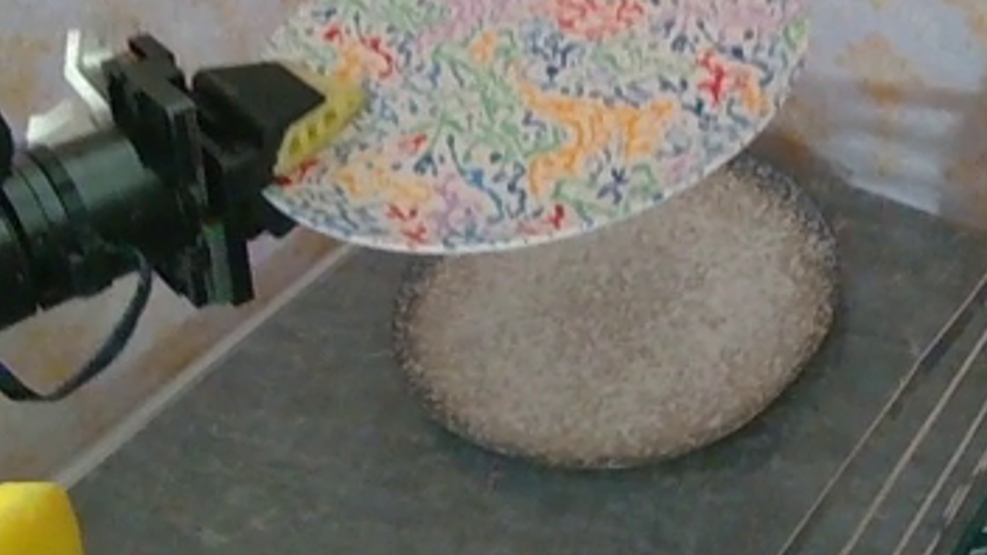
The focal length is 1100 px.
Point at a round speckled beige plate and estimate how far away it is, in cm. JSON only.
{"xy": [632, 301], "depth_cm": 67.3}
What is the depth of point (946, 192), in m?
0.676
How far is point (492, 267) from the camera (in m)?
0.723
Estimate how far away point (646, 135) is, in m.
0.428
